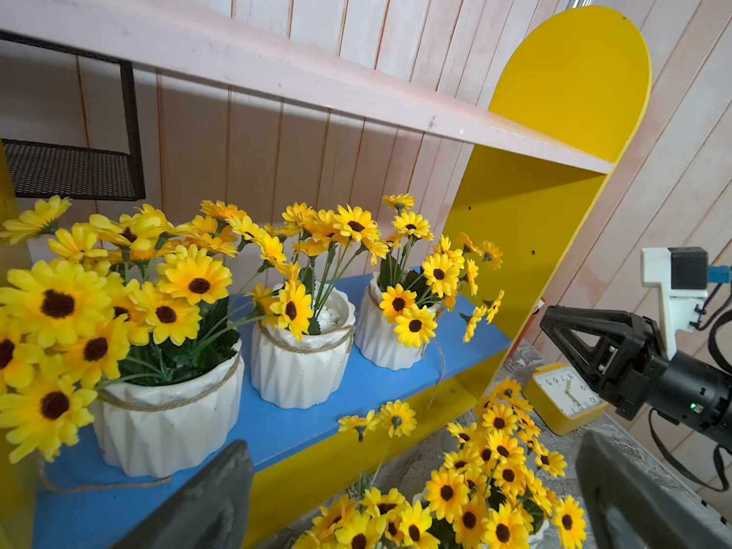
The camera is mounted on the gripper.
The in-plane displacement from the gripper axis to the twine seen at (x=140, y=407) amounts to 0.166 m left and 0.075 m down.
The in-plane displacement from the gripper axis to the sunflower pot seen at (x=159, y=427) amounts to 0.160 m left and 0.092 m down.
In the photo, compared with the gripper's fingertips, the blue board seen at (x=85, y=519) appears lower.
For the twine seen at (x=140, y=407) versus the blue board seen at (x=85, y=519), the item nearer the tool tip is the twine.
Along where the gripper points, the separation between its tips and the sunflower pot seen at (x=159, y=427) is 0.078 m.
